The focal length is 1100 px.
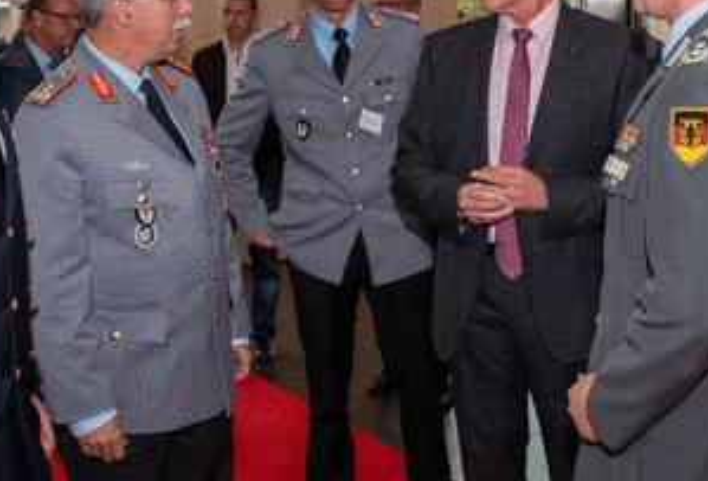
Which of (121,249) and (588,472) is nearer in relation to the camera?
(588,472)

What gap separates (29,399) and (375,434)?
8.65 ft

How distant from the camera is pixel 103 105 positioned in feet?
7.02

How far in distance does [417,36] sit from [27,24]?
2.75 metres

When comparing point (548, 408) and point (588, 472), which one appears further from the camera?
point (548, 408)

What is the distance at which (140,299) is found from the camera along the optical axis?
2179 mm

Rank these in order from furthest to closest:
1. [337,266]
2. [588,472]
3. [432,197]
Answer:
[337,266], [432,197], [588,472]

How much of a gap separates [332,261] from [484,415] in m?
0.72

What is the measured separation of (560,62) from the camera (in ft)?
7.99

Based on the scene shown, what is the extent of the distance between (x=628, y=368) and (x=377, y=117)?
1582 mm

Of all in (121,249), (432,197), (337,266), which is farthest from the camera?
(337,266)

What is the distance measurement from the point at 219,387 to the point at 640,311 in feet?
3.26

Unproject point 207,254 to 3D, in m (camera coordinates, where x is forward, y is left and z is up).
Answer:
(2.27, 0.30, -0.03)

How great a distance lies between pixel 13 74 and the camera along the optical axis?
512cm

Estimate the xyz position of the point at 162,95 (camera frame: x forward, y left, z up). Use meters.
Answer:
(2.29, 0.40, 0.30)

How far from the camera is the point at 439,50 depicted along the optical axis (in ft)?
8.67

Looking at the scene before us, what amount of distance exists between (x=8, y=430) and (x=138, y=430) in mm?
577

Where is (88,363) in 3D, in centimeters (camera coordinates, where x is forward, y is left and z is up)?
(210, 51, -24)

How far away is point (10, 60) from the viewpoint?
16.9 feet

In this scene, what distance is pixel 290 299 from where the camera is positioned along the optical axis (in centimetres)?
665

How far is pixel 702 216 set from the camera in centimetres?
153

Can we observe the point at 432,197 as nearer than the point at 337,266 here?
Yes

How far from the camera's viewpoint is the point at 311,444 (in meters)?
3.18
